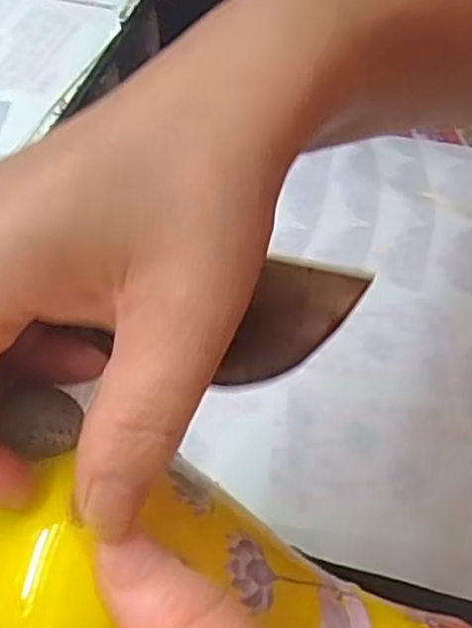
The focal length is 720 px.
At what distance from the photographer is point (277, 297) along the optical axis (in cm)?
20.3

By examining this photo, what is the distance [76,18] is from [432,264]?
28.8 centimetres

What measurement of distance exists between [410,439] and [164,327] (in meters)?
0.28

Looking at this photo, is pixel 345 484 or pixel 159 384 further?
pixel 345 484

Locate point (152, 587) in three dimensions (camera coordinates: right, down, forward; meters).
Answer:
(-0.019, 0.062, 0.168)

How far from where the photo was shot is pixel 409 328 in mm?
469

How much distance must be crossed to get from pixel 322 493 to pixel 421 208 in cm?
24.5

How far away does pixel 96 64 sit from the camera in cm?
40.3

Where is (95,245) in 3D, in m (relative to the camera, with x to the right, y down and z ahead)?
(-0.031, -0.015, 0.158)

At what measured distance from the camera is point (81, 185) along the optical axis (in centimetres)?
15.8

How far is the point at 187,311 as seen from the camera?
163 millimetres

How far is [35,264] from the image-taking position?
0.15 metres

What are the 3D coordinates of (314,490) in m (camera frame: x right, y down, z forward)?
(0.041, 0.092, 0.389)

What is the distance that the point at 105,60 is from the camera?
1.388 ft

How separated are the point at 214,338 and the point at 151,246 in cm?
2.6

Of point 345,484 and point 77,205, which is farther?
point 345,484

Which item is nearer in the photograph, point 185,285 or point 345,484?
point 185,285

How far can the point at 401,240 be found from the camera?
52.0cm

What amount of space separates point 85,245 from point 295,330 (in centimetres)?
6.5

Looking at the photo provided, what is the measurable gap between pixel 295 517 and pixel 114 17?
31.3 cm

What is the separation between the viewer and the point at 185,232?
16.4 centimetres
